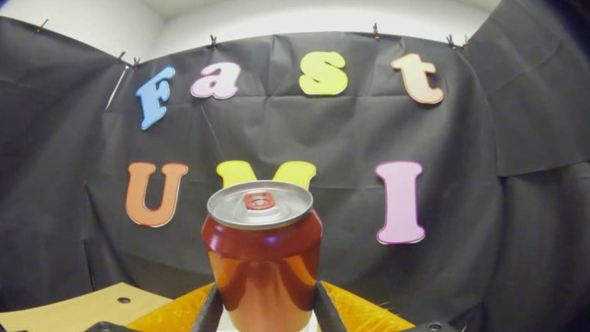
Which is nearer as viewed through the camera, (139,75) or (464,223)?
(464,223)

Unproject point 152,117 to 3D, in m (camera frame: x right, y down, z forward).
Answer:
(-0.629, -0.266, 0.878)

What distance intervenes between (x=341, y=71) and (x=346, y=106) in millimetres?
185

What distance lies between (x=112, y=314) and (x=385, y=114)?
126.1cm

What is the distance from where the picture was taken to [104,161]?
0.808 meters

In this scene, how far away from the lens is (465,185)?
65.4 centimetres

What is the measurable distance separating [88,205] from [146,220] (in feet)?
1.259

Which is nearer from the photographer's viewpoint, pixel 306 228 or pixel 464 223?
pixel 306 228

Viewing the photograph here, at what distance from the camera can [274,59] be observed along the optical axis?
89.3 cm

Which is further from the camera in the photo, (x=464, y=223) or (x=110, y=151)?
(x=110, y=151)

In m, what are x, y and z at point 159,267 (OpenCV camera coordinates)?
(-0.518, 0.441, 0.701)

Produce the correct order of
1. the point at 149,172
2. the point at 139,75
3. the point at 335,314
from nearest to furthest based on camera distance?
the point at 335,314, the point at 149,172, the point at 139,75

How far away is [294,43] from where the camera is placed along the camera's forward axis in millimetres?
907

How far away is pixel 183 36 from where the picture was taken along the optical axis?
4.049ft

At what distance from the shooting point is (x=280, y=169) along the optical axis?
767mm

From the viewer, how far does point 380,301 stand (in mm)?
632

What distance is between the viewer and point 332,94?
32.28 inches

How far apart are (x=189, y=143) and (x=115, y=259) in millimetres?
696

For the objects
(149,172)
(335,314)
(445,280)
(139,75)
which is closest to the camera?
(335,314)

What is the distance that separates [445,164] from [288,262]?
0.790 meters

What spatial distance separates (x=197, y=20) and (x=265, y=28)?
2.242 ft

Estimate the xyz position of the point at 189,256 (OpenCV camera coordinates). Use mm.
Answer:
(-378, 368, 716)

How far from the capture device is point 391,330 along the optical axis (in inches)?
2.66
